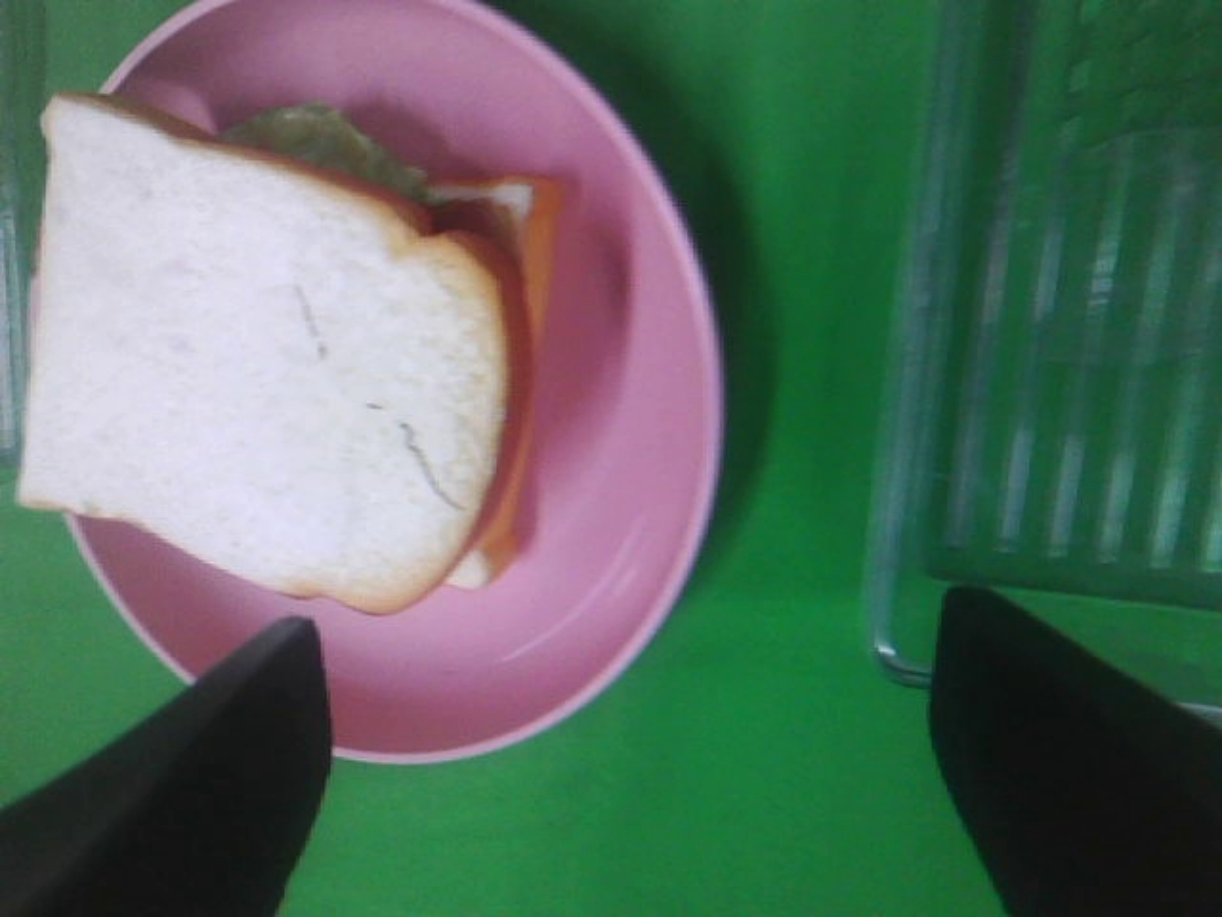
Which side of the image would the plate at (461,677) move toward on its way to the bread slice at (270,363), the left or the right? left
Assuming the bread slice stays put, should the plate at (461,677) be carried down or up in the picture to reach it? up
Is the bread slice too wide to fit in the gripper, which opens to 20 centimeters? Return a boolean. false
